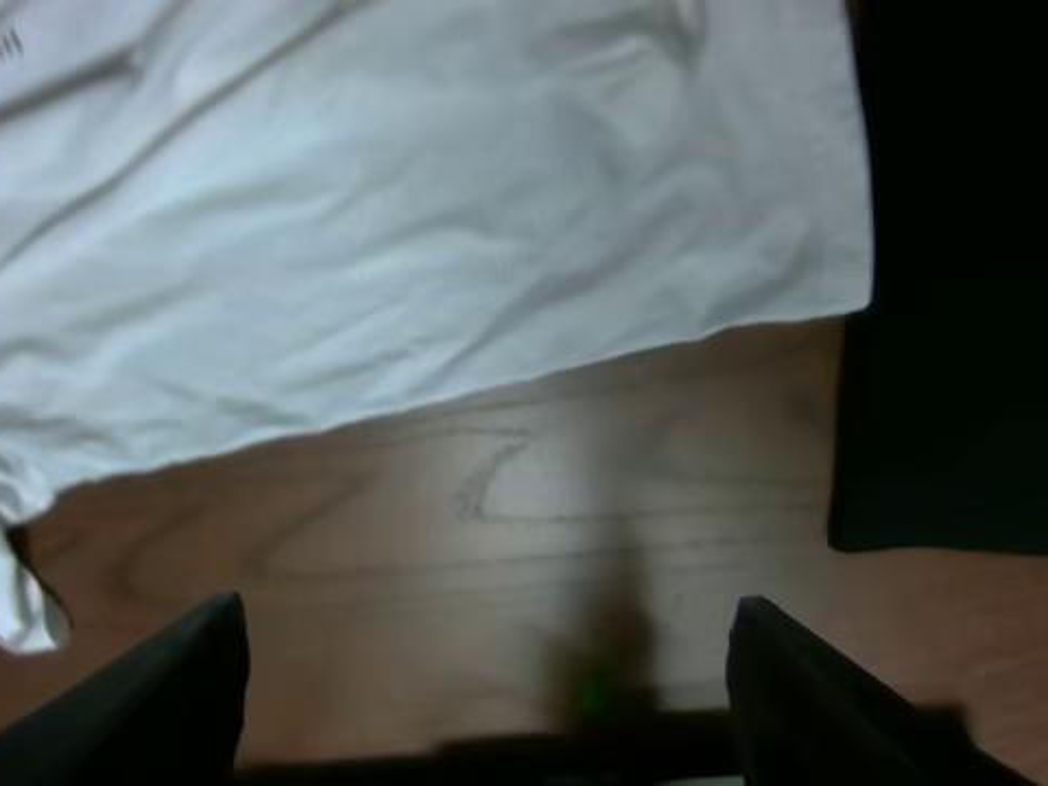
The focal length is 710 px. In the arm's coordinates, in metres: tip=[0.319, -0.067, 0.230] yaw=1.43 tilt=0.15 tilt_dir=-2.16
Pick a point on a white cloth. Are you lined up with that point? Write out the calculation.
White cloth: at (201, 228)
Where the gripper would land: (567, 278)
Error right in the image ≈ -0.176 m
Error up in the image ≈ 0.018 m
Image right, in the arm's axes = (cos(yaw), sin(yaw)) = (cos(1.43), sin(1.43)) = (0.140, 0.990)
Image up, in the arm's axes = (-sin(yaw), cos(yaw)) = (-0.990, 0.140)
Move = error right × image right + error up × image up = -0.176 × (0.140, 0.990) + 0.018 × (-0.990, 0.140) = (-0.042, -0.172) m
Target = tip + move = (0.319, -0.067) + (-0.042, -0.172) = (0.277, -0.239) m
Length of the move = √((-0.042)² + (-0.172)²) = 0.177 m
Lined up (within 0.02 m)? 0.177 ≥ 0.02, so no
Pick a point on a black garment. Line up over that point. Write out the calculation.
Black garment: at (1016, 448)
Where the gripper would land: (567, 278)
Error right in the image ≈ 0.201 m
Error up in the image ≈ -0.069 m
Image right, in the arm's axes = (cos(yaw), sin(yaw)) = (cos(1.43), sin(1.43)) = (0.140, 0.990)
Image up, in the arm's axes = (-sin(yaw), cos(yaw)) = (-0.990, 0.140)
Move = error right × image right + error up × image up = 0.201 × (0.140, 0.990) + (-0.069) × (-0.990, 0.140) = (0.096, 0.189) m
Target = tip + move = (0.319, -0.067) + (0.096, 0.189) = (0.415, 0.122) m
Length of the move = √(0.096² + 0.189²) = 0.212 m
Lined up already (within 0.02 m)? 0.212 ≥ 0.02, so no
